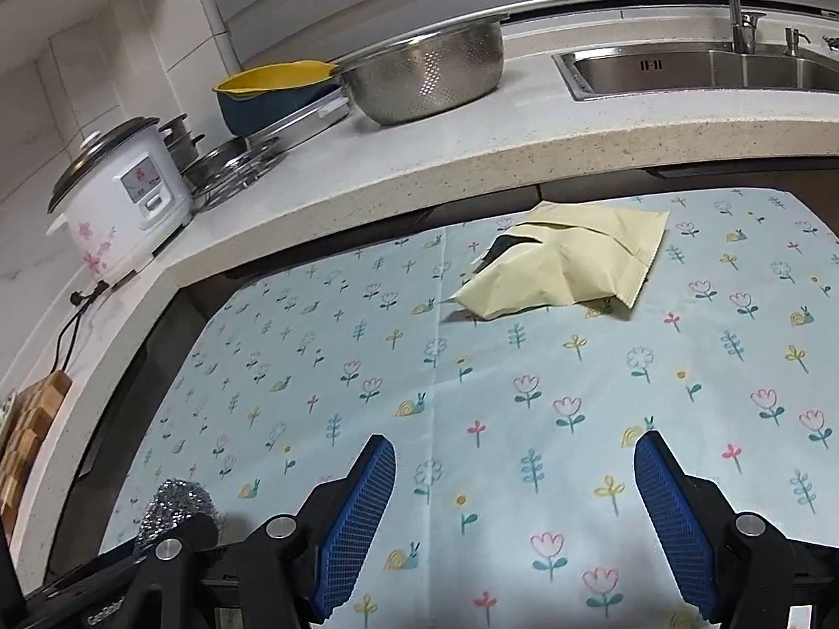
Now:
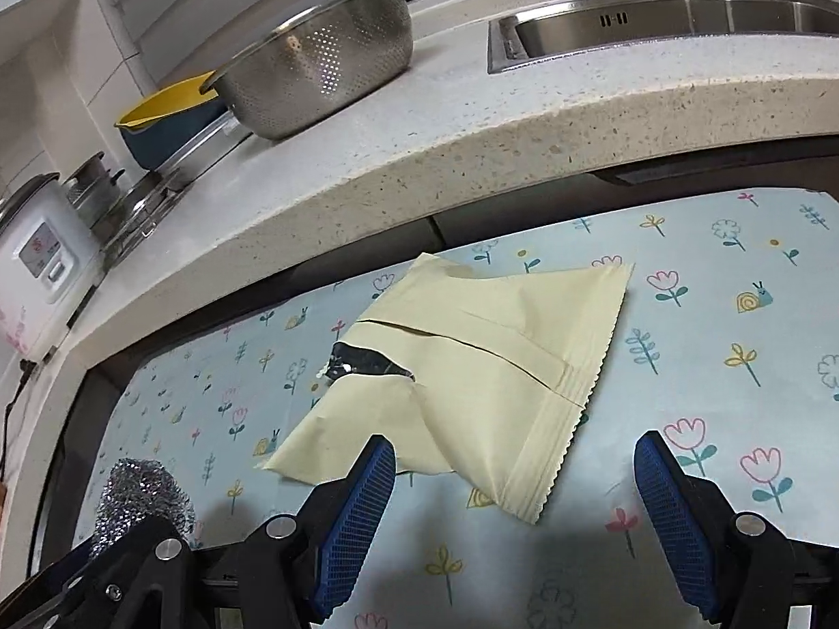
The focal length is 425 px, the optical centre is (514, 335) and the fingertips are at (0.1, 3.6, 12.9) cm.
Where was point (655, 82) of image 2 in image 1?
[685, 118]
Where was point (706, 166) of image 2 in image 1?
[713, 171]
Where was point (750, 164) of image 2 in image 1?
[740, 172]
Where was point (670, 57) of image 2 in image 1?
[694, 102]
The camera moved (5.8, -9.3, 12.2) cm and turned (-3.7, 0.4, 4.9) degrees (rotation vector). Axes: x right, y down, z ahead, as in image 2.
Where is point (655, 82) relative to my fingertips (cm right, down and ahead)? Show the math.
Match in image 1: (685, 118)
Lens distortion: too large to triangulate
Estimated depth: about 18.9 cm
Right of the camera: about 7.5 cm
Down from the camera: about -13.5 cm
From the fingertips = (right, down, depth) - fingertips = (7.5, -13.5, 18.9) - (0.1, 3.6, 12.9) = (7.4, -17.1, 6.0) cm
Between the fingers? no
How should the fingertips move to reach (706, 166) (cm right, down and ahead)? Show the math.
Match in image 1: (713, 171)
Lens distortion: too large to triangulate
Estimated depth: about 21.5 cm
Right of the camera: about 11.2 cm
Down from the camera: about -9.8 cm
From the fingertips = (right, down, depth) - fingertips = (11.2, -9.8, 21.5) - (0.1, 3.6, 12.9) = (11.1, -13.4, 8.6) cm
Between the fingers? no
